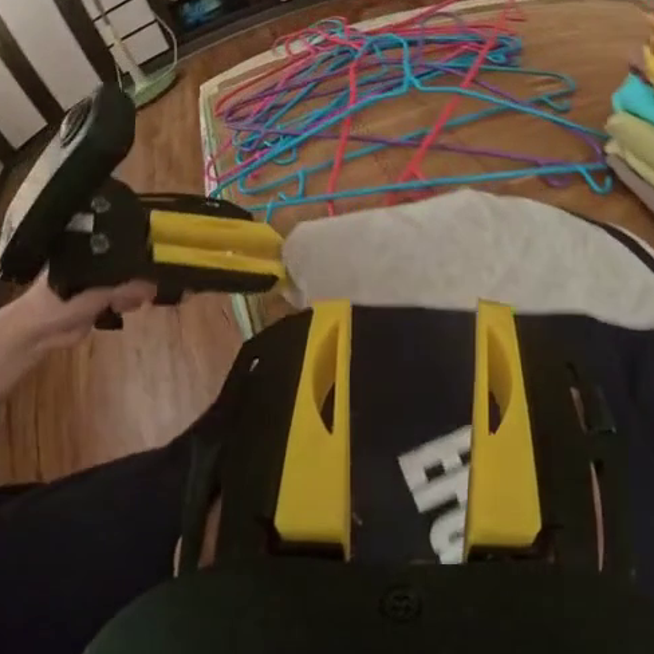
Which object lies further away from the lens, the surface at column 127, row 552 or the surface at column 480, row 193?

the surface at column 480, row 193

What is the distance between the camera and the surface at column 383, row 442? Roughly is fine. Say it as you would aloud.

twenty-five centimetres

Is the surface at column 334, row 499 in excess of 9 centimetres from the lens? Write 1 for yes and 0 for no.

0

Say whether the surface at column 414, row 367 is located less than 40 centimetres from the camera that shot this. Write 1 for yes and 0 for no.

1

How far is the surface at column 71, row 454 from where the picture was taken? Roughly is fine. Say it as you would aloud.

one hundred three centimetres

